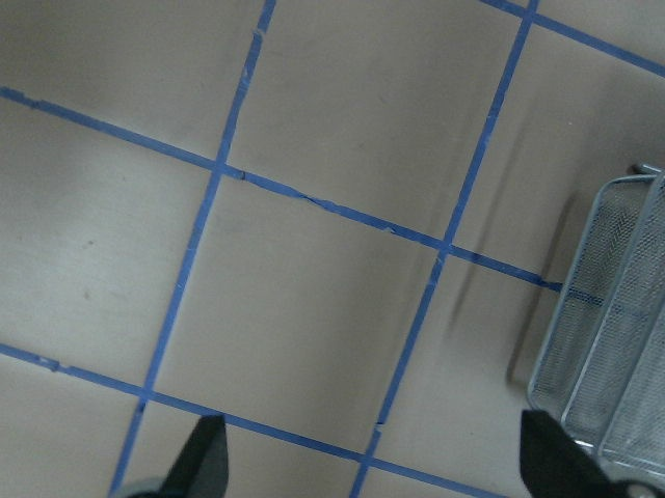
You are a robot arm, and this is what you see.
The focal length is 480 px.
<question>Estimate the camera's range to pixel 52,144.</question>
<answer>18.2 in.</answer>
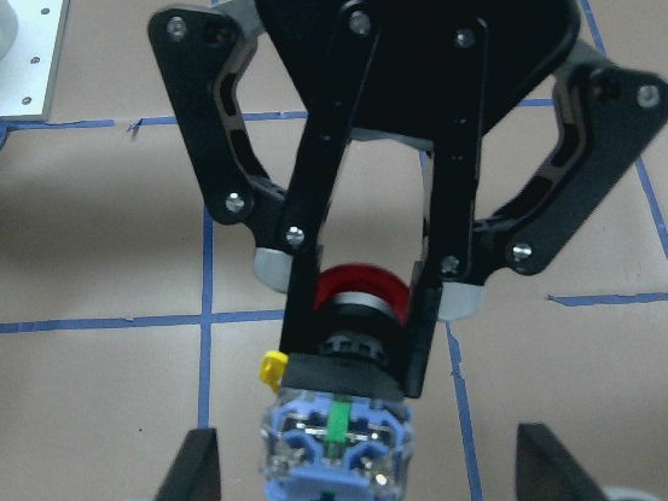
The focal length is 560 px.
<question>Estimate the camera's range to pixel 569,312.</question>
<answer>22.3 in.</answer>
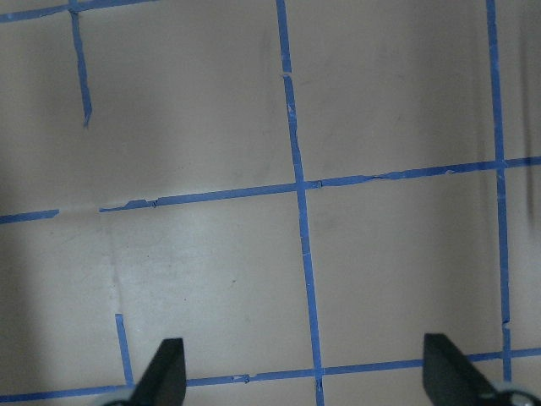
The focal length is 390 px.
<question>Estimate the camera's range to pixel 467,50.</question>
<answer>18.0 in.</answer>
